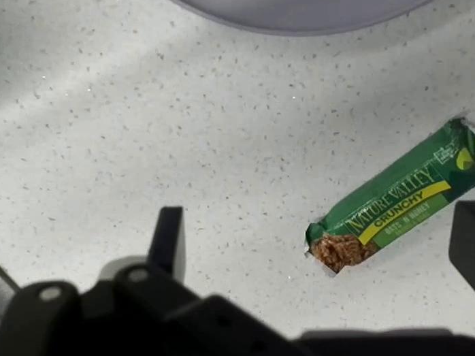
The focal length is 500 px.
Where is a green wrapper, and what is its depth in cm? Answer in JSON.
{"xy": [448, 161], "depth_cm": 30.1}
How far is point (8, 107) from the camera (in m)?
0.307
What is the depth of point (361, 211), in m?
0.321
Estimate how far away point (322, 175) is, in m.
0.333
